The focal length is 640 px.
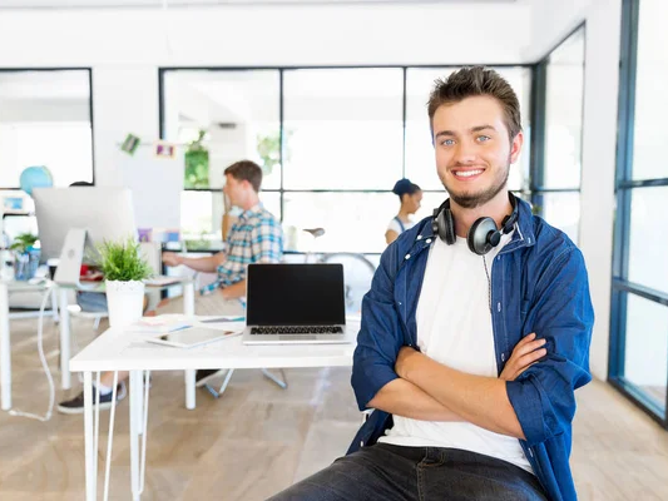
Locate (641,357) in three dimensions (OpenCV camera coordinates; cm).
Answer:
(181, 63, 378)

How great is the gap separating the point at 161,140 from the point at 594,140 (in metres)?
3.99

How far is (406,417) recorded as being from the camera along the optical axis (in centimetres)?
145

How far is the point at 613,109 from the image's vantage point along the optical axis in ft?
12.9

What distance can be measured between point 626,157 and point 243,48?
3732 mm

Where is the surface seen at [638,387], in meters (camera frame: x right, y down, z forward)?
(1.80, 0.81, 3.78)

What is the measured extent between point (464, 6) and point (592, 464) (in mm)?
4447

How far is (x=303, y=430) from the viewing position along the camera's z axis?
3.24m

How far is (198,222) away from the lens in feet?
21.6

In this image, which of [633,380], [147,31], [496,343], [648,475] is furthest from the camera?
[147,31]

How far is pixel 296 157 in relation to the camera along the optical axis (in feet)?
21.2

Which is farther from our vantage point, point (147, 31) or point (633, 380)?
point (147, 31)

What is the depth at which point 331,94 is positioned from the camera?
6391 millimetres

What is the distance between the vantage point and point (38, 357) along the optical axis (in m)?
4.75

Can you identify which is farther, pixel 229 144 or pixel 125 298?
pixel 229 144

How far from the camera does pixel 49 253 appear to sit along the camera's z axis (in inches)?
122

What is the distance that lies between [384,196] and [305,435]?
12.0 feet

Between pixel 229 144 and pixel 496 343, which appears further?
pixel 229 144

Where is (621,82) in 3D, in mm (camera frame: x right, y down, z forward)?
(1719, -1010, 3832)

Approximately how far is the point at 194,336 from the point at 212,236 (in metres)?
4.60

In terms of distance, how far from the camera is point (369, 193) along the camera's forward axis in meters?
6.47

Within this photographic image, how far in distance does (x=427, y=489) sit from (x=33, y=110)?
263 inches

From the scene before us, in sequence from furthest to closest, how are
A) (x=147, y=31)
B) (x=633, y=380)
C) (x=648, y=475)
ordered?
(x=147, y=31) → (x=633, y=380) → (x=648, y=475)
